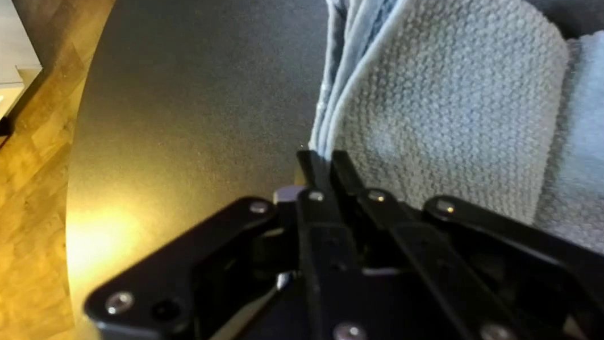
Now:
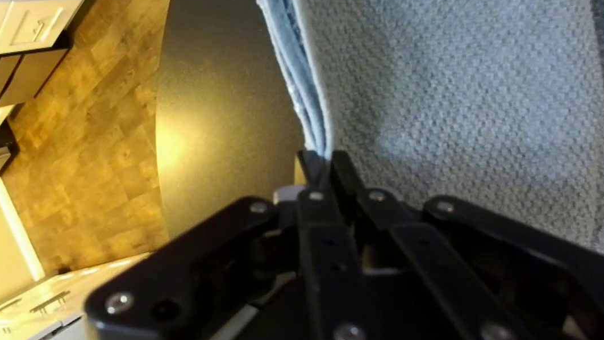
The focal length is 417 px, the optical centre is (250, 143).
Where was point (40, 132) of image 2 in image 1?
out of view
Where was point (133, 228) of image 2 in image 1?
[71, 327]
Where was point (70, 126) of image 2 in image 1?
[6, 216]
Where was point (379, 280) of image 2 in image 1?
on the gripper
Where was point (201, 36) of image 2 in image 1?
[107, 144]
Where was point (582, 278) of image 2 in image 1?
on the gripper
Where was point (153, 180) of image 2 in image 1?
hidden
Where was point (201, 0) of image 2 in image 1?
[106, 111]
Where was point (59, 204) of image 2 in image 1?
out of view
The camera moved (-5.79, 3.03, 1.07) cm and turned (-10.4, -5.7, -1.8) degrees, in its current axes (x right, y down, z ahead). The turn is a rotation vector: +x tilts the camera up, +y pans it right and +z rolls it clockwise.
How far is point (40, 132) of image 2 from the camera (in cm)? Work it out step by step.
Match in image 1: out of view, so can't triangulate
Depth by eye ≈ 273.6 cm
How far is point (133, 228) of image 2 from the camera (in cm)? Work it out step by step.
Match in image 1: (71, 327)
Lens distortion: small
With the camera's turn undone = (71, 327) rotated by (10.4, 5.7, 1.8) degrees = (123, 233)
Disparity in x = 123 - 133 = -10 px
Pixels from centre = 123 - 250 = -127 px
Depth = (focal length × move right - pixels from centre × move ahead) / disparity = (417 × (-5.79) - (-127) × 1.07) / (-10) = (-2414.43 - (-135.89)) / (-10) = -2278.54 / (-10) = 227.9 cm
